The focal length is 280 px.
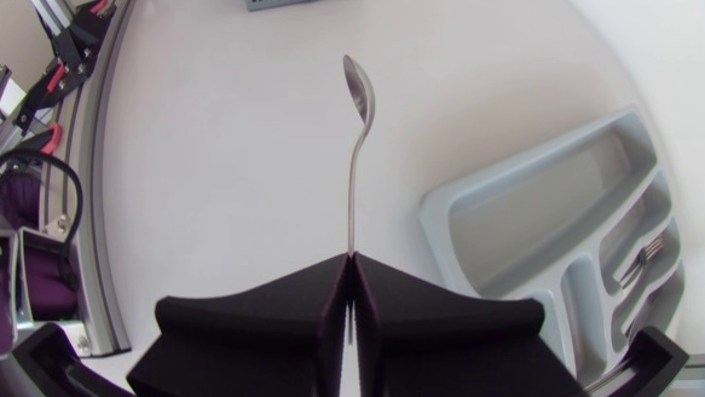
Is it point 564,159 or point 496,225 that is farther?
point 564,159

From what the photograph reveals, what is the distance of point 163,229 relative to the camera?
18.0cm

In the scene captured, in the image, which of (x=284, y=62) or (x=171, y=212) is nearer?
(x=171, y=212)

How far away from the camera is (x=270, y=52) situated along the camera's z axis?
0.230 metres

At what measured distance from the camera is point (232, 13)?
24.6 cm

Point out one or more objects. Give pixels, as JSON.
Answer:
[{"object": "fork", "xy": [641, 259]}, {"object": "spoon", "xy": [359, 92]}]

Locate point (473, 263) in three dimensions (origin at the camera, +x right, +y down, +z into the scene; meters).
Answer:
(0.090, 0.049, 0.188)

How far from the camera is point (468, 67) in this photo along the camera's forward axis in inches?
9.58

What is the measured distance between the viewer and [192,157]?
0.197m

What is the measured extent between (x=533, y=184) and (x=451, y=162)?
0.281 ft

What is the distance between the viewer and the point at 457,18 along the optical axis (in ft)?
0.877

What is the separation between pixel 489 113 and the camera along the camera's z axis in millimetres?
229

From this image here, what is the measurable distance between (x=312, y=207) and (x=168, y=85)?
19.8 cm

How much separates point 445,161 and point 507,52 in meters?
0.190

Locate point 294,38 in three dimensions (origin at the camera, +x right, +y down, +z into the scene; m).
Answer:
(-0.058, -0.159, 0.237)

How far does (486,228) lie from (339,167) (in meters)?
0.124

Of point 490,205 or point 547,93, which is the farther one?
point 547,93

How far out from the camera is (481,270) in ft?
0.608
